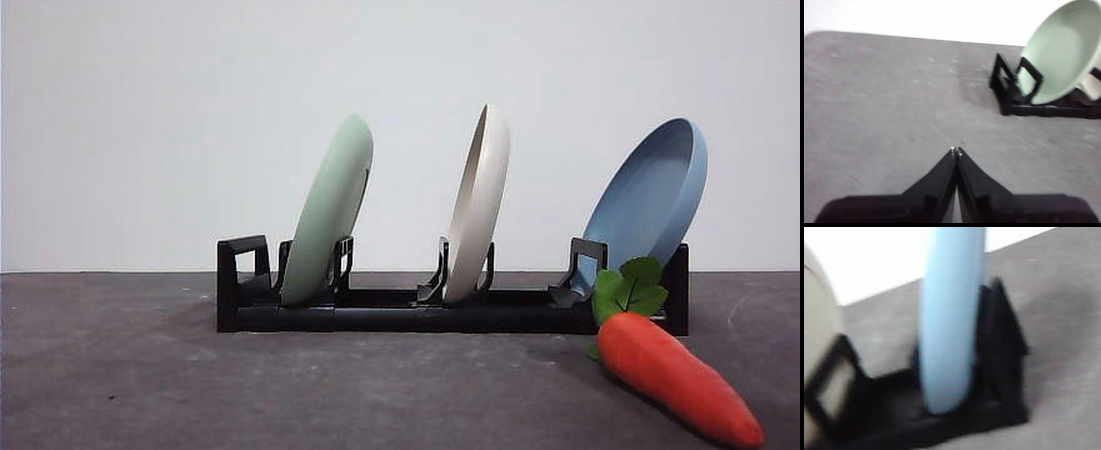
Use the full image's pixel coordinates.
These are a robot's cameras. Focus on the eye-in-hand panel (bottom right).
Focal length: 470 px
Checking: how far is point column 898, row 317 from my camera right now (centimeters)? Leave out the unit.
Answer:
69.5
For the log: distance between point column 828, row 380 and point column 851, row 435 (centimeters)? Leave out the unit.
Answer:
5.3
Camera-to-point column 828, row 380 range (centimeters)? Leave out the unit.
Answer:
42.6
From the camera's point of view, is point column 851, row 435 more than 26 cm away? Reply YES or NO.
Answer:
YES.
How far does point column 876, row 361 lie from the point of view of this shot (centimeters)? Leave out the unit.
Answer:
59.5
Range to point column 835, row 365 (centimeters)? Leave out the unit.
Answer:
44.2
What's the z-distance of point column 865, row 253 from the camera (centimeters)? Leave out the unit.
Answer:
79.3
